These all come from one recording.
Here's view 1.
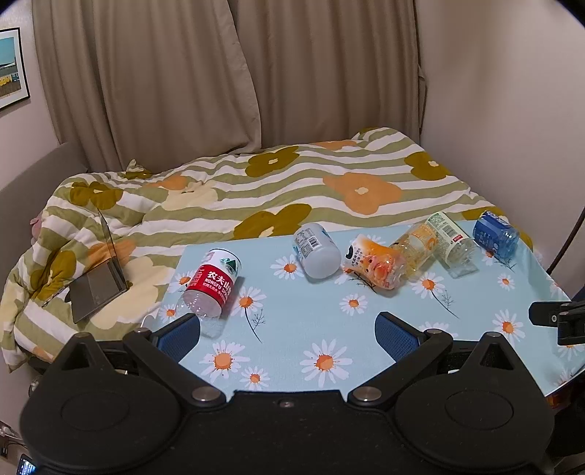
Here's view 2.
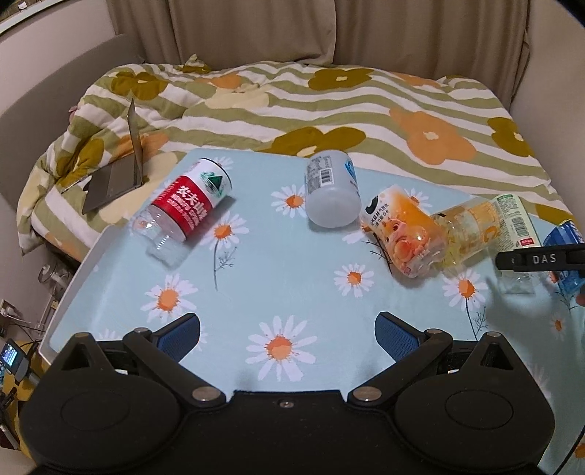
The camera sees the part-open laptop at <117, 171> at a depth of 76 centimeters.
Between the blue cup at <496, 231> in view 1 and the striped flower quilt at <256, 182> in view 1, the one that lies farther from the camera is the striped flower quilt.
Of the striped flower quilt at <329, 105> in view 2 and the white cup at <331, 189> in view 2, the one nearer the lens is the white cup.
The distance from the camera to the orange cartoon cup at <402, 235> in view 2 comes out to 24 centimeters.
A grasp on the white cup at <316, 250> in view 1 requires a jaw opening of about 6 centimeters.
